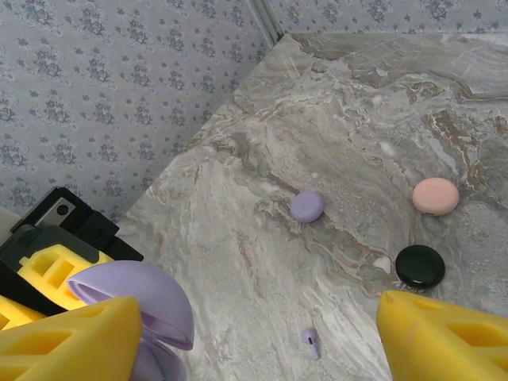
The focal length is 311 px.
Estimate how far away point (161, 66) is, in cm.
70.0
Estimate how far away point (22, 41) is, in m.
0.535
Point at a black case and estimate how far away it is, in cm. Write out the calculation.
Pixel: (420, 266)
Opposite edges: (420, 245), (420, 289)
Apparent span = 289 - 245 = 44 px
True span ≈ 4.8 cm
Depth = focal length * true span / apparent span = 311 * 4.8 / 44 = 33.9 cm
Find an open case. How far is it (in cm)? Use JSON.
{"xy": [155, 291], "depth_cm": 9.7}
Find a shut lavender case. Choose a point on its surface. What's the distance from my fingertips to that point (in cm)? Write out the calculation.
Where the fingertips would meet: pixel (259, 308), depth ≈ 9.4 cm
Shut lavender case: pixel (307, 206), depth ≈ 44.8 cm
Ahead = object depth - fingertip depth = 44.8 - 9.4 = 35.4 cm
Right of the fingertips ≈ 7.4 cm
Down from the fingertips ≈ -1.2 cm
Straight-line distance = sqrt(ahead^2 + right^2 + down^2) = sqrt(35.4^2 + 7.4^2 + (-1.2)^2) = 36.2 cm
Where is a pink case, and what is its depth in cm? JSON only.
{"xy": [436, 196], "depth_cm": 36.7}
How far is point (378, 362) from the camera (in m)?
0.319
